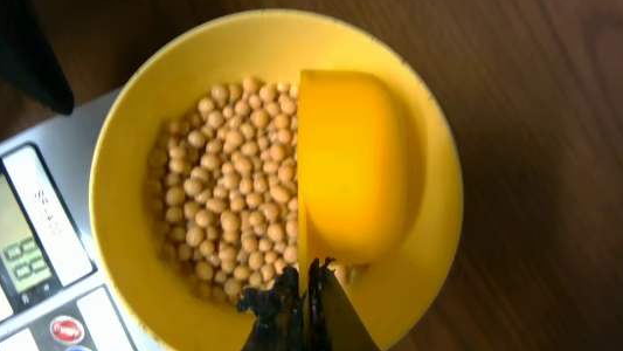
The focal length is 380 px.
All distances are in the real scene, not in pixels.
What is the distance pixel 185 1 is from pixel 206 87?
9.3 cm

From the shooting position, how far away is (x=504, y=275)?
0.724 feet

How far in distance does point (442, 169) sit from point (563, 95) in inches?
6.64

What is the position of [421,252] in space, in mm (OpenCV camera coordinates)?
(37, 26, 130)

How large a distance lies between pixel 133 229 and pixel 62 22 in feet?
0.448

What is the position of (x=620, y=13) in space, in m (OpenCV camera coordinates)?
(0.203, -0.107, 0.256)

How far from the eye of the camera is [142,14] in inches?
7.91

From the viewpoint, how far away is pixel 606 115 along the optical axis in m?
0.245

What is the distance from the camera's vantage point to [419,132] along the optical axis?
13.0 cm

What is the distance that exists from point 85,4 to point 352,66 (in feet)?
0.522

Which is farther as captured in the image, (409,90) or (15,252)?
(15,252)

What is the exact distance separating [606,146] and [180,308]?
26.3 cm

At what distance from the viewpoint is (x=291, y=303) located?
0.256 ft

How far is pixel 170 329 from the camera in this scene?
0.120 metres

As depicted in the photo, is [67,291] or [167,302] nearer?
[167,302]

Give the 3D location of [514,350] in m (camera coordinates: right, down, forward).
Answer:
(0.113, 0.097, 0.217)

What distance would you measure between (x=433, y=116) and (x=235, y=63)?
74 mm

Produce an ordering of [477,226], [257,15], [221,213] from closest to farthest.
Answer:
[257,15] < [221,213] < [477,226]

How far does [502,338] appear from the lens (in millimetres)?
216

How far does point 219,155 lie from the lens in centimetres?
15.0

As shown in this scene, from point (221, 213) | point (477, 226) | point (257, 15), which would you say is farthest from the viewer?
point (477, 226)

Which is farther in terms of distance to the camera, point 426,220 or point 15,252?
point 15,252

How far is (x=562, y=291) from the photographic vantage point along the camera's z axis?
22.6 cm
